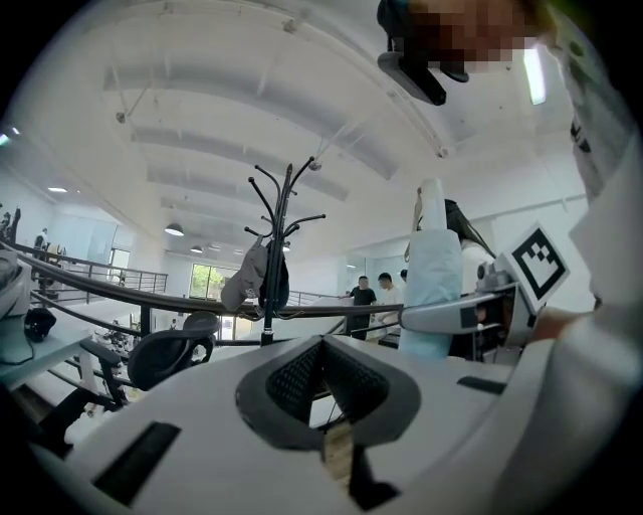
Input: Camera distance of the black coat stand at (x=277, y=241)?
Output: About 0.606 m
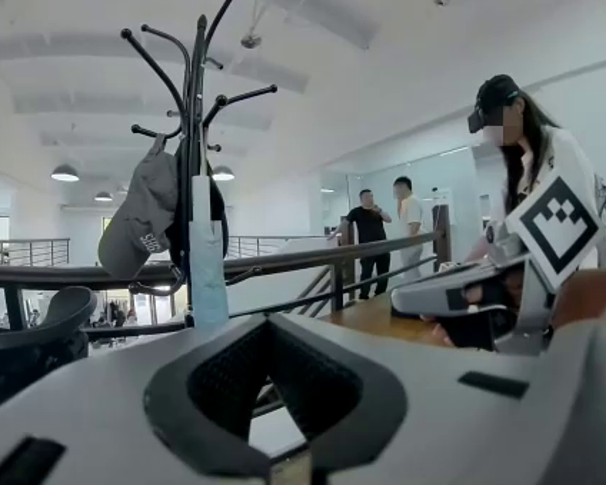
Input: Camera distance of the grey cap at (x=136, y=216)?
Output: About 0.308 m
